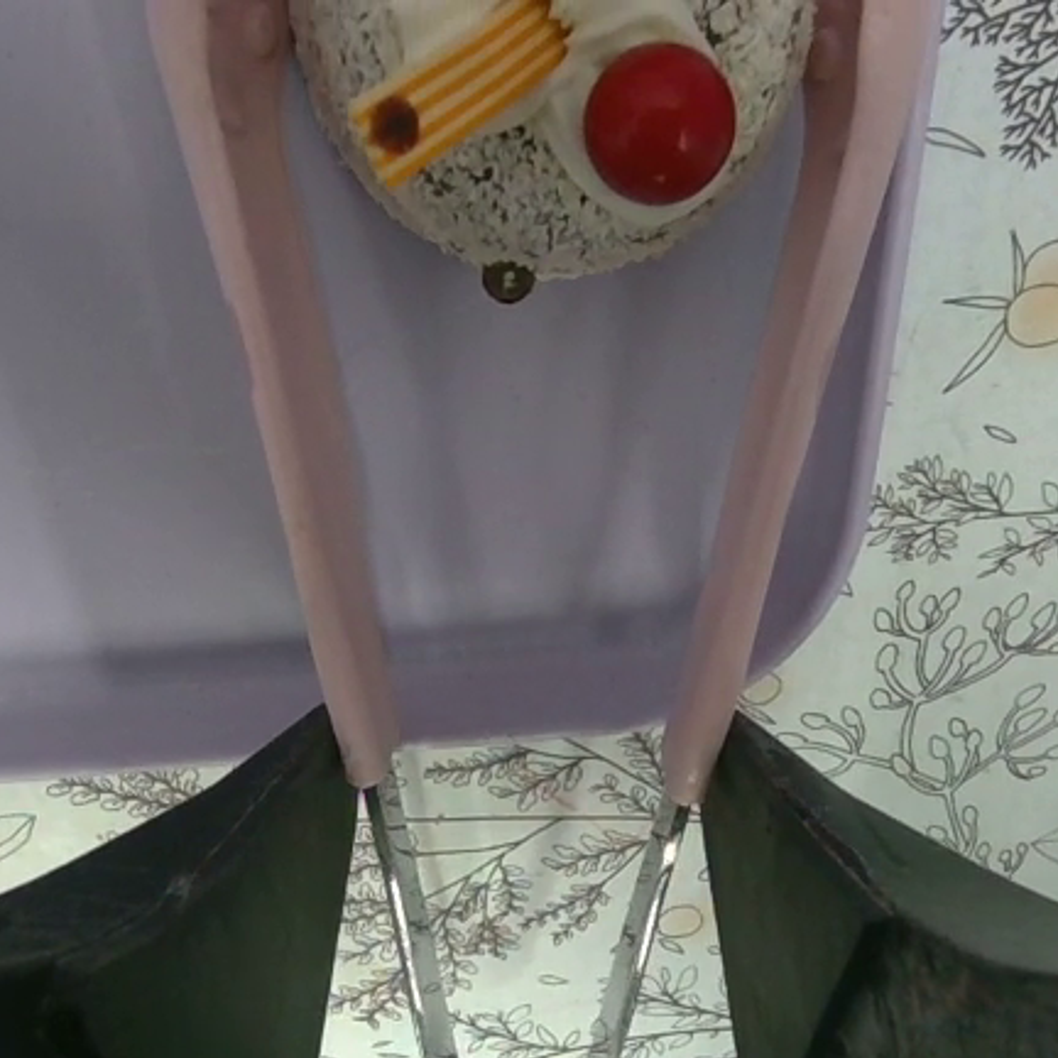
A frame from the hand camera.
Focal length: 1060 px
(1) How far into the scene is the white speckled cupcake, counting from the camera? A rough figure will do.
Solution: 10 cm
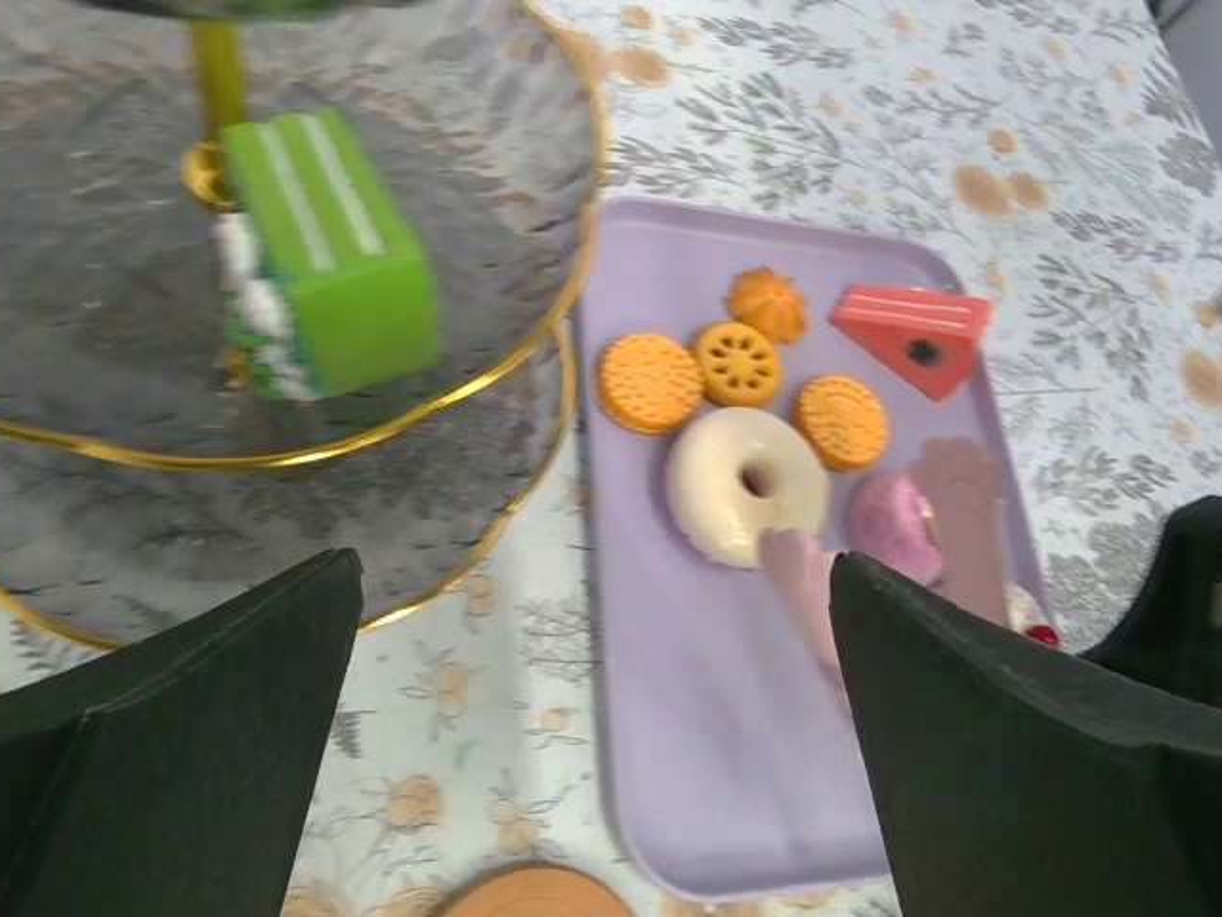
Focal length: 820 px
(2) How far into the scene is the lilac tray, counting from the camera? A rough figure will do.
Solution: 32 cm
